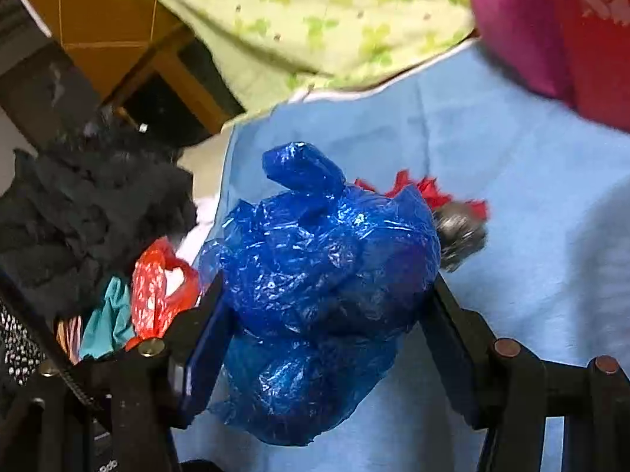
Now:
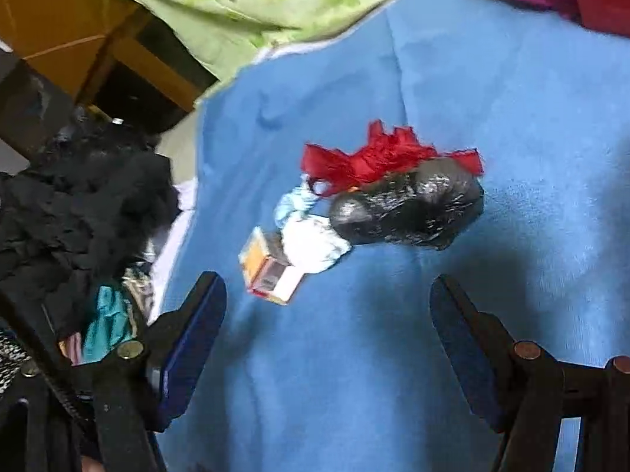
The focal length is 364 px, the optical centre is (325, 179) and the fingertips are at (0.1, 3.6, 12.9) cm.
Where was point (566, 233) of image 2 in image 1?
[545, 267]
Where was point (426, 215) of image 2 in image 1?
[443, 244]
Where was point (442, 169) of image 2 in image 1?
[460, 210]
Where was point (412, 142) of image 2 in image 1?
[433, 191]
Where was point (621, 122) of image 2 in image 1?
[599, 191]
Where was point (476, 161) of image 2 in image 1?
[484, 209]
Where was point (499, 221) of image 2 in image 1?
[495, 256]
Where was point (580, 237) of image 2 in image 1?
[556, 271]
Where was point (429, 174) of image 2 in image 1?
[450, 212]
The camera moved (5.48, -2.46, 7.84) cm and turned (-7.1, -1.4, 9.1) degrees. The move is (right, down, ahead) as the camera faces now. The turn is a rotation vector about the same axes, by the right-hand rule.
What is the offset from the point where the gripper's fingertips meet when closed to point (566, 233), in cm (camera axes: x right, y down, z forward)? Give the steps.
Match in image 1: (545, 267)
Lens distortion: large, but it mostly cancels out here
With the camera's turn undone = (545, 267) rotated by (7.1, 1.4, -9.1) degrees = (561, 185)
Shift in y = 185 - 233 = -48 px
Pixels from centre = 185 - 179 = 6 px
Depth = (focal length * move down - pixels from centre * move ahead) / shift = (364 * (-2.46) - 6 * 7.84) / (-48) = (-895.44 - 47.04) / (-48) = -942.48 / (-48) = 19.6 cm
Right of the camera ~ 15.6 cm
Down from the camera ~ 3.5 cm
Offset = (right, down, depth) - fingertips = (15.6, 3.5, 19.6) - (0.1, 3.6, 12.9) = (15.5, -0.1, 6.7) cm
Between the fingers? no
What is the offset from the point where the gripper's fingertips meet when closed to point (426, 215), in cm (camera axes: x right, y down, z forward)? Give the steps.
Match in image 1: (443, 244)
Lens distortion: small
With the camera's turn undone = (443, 244) rotated by (7.1, 1.4, -9.1) degrees = (457, 179)
Shift in y = 179 - 215 = -36 px
Pixels from centre = 179 - 179 = 0 px
Depth = (focal length * move down - pixels from centre * move ahead) / shift = (364 * (-2.46) - 0 * 7.84) / (-36) = (-895.44 - 0) / (-36) = -895.44 / (-36) = 24.9 cm
Right of the camera ~ 7.2 cm
Down from the camera ~ 2.6 cm
Offset = (right, down, depth) - fingertips = (7.2, 2.6, 24.9) - (0.1, 3.6, 12.9) = (7.1, -1.0, 12.0) cm
Between the fingers? no
